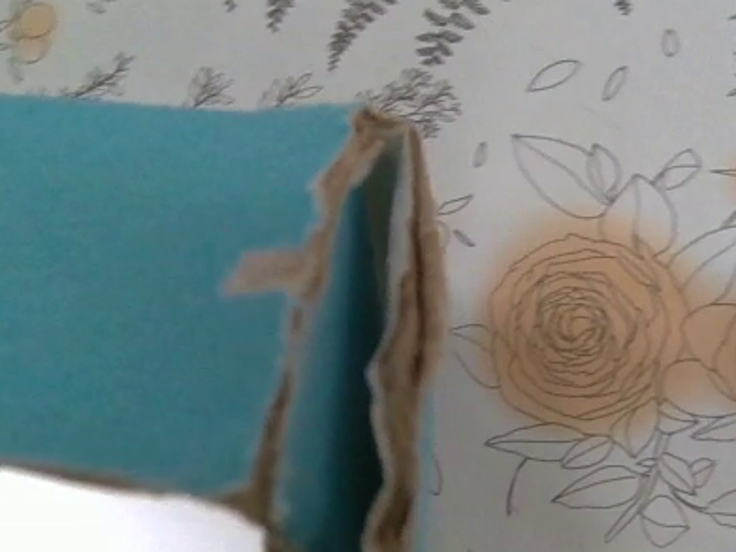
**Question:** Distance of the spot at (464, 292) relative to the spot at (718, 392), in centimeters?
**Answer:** Best guess: 5.6 centimeters.

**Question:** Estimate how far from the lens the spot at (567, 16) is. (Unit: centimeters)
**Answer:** I'd say 17.0 centimeters.

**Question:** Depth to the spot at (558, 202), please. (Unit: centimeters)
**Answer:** Close to 16.0 centimeters.

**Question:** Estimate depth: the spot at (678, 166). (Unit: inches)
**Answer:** It's about 6.2 inches away.

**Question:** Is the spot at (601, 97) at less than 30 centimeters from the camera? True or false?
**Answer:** true

